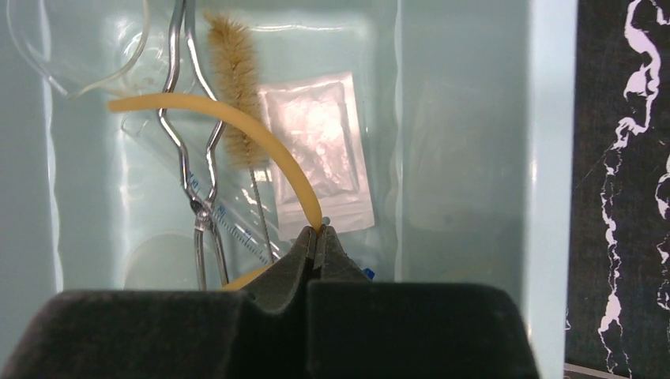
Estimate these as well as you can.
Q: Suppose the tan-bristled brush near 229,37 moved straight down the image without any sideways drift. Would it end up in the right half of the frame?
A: no
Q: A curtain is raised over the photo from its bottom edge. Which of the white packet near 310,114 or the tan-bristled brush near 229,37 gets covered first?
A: the white packet
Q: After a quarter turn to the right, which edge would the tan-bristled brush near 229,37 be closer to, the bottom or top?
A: top
